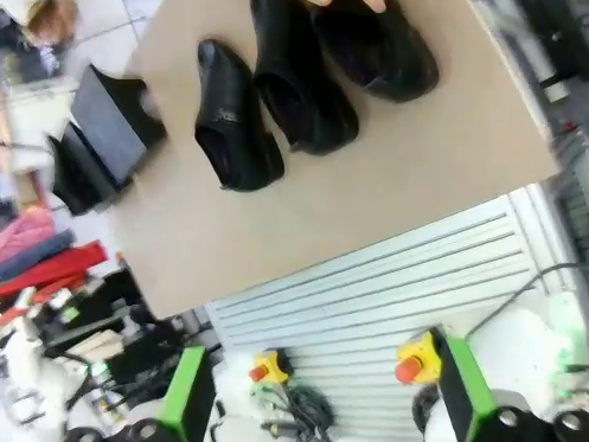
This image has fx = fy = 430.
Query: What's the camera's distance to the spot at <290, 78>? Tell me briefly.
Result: About 48 centimetres from the camera.
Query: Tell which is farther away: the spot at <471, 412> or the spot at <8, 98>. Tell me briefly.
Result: The spot at <8, 98>, by depth.
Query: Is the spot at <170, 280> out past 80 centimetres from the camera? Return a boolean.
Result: True
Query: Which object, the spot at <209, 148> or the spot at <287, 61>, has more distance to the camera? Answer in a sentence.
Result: The spot at <209, 148> is the more distant one.
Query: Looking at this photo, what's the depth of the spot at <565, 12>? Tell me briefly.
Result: Approximately 91 centimetres.
